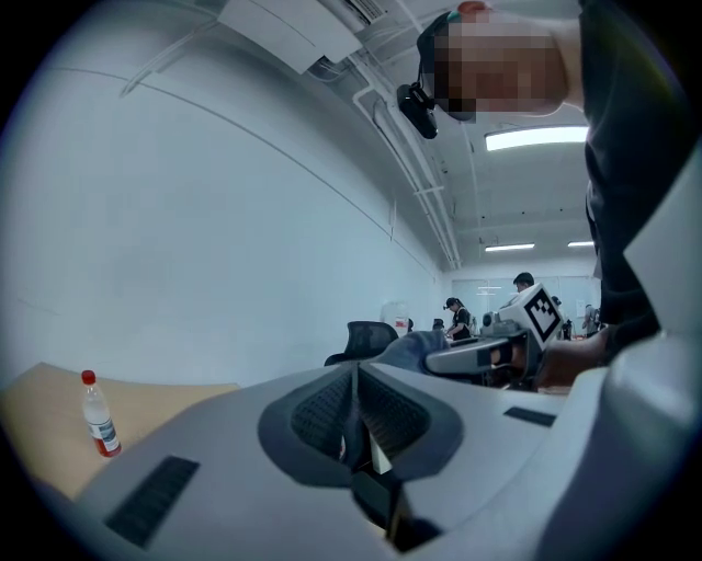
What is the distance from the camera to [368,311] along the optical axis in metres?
1.64

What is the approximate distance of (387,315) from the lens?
1803 millimetres

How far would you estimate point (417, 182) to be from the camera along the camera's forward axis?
70.98 inches

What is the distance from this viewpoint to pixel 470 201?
3.05 m

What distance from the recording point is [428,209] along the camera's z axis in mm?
2313

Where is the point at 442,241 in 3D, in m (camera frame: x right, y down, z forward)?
(1.943, -0.825, 3.173)

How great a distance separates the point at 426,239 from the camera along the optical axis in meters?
3.32

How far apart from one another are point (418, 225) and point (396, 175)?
3.449ft

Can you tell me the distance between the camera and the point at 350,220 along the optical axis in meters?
1.47

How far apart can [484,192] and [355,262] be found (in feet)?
11.39

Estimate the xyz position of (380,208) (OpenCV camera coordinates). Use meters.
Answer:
(0.361, -0.874, 1.892)

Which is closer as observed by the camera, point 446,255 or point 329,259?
point 329,259

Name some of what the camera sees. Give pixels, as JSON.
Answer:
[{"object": "book", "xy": [378, 459]}]

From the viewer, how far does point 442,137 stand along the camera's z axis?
187.5 centimetres

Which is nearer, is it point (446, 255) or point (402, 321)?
point (402, 321)

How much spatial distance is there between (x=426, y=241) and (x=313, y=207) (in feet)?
9.56

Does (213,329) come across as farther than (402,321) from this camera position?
No

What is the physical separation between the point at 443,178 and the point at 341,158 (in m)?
2.47
